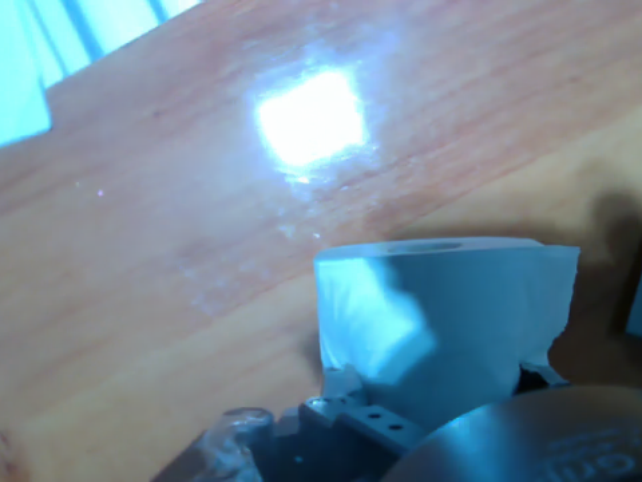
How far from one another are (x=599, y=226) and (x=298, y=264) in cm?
17.4

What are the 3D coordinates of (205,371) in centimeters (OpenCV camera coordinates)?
(-7.0, 7.9, 36.9)

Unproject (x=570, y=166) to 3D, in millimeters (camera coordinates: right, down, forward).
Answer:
(141, -42, 342)

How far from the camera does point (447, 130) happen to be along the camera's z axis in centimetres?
34.4

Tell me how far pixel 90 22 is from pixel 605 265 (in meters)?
0.33

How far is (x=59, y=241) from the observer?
36.5 cm

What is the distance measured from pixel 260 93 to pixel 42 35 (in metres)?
0.13

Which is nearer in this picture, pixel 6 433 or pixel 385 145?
pixel 385 145

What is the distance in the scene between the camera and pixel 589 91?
337mm

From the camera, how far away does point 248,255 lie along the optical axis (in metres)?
0.36

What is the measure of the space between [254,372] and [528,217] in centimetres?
18.6

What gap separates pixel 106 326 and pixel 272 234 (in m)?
0.12

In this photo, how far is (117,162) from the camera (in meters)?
0.36

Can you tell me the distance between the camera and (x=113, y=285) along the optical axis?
0.37 metres

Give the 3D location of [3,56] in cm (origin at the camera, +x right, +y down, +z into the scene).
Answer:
(-18.3, -10.6, 35.4)

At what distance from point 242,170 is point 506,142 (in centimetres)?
15.2

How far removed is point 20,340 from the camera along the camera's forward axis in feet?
1.23

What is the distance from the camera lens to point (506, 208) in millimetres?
347

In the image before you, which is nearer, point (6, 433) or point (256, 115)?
point (256, 115)

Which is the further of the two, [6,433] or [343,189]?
[6,433]

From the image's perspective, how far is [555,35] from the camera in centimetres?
33.5
